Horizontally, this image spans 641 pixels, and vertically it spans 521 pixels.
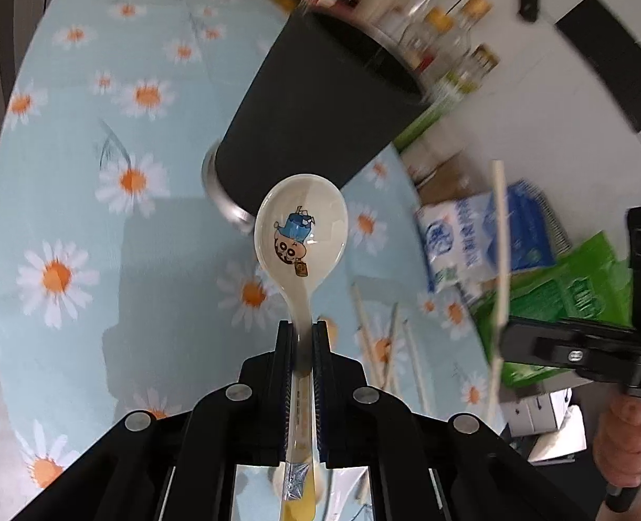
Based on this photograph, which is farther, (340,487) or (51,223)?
(340,487)

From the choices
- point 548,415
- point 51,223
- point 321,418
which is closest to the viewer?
point 321,418

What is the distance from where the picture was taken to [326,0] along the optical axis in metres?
0.416

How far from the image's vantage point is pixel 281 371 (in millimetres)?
90

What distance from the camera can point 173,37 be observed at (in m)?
0.310

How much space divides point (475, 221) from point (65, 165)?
424 mm

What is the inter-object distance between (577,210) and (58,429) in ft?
1.765

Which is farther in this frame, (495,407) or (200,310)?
(495,407)

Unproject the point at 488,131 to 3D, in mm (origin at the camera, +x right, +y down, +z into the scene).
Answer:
(236, -176, 382)

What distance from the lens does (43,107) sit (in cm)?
18.9

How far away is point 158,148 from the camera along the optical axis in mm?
245

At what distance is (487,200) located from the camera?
351mm

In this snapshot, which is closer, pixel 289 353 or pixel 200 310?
pixel 289 353

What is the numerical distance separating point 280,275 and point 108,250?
148mm

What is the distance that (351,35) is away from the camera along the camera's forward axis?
0.663 ft

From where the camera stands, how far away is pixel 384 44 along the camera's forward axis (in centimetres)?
20.5

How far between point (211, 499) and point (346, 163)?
20.1cm

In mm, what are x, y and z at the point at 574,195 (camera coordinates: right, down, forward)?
(318, -78, 307)

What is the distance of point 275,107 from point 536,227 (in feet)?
1.060

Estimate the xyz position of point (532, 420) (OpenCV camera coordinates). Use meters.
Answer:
(1.272, 0.961, 1.457)

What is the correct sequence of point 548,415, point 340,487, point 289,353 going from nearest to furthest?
1. point 289,353
2. point 340,487
3. point 548,415

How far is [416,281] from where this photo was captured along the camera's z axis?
0.354 m

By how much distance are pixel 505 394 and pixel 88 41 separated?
2.308 feet
